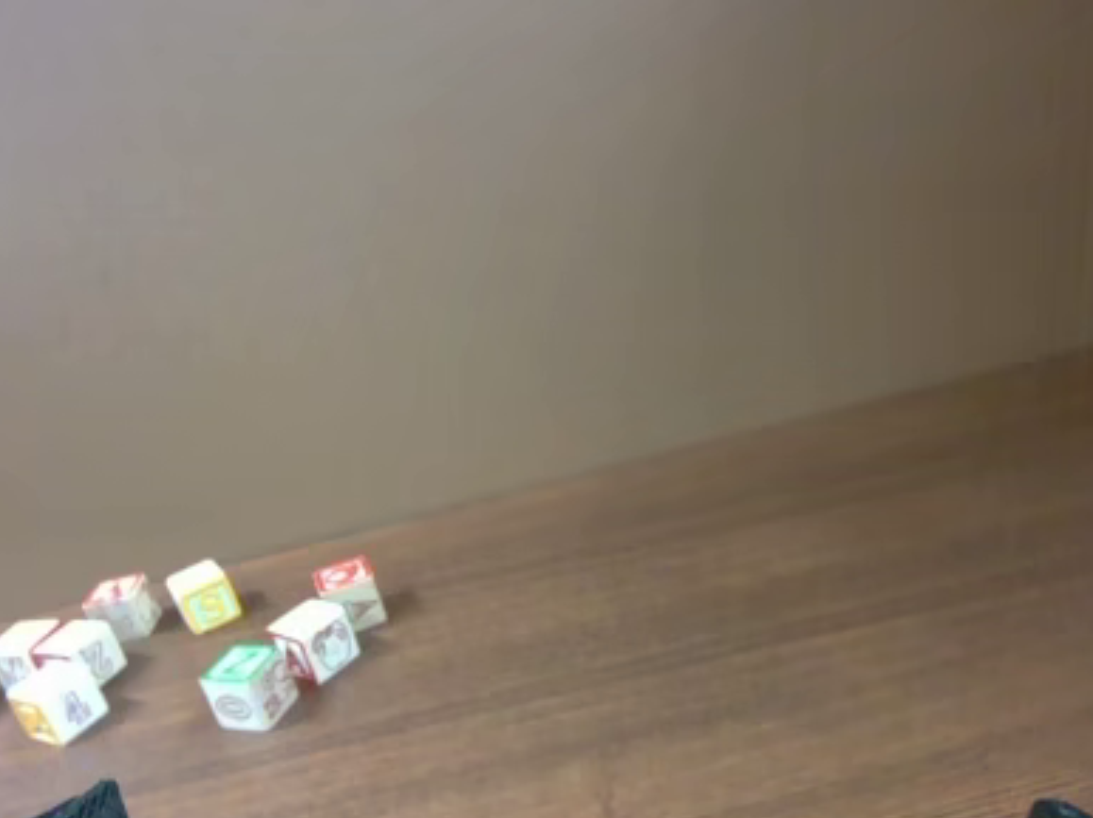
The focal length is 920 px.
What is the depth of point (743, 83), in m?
0.55
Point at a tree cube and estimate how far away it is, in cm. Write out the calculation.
Location: (312, 632)
Endpoints: (298, 605), (336, 675)
Size in pixels = √((336 - 298)² + (675 - 605)²) = 80 px
Real size ≈ 4.0 cm
Depth = focal length · real size / size in pixels = 920 · 4.0 / 80 = 46.0 cm
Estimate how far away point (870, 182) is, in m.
0.58
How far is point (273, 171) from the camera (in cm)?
52.8
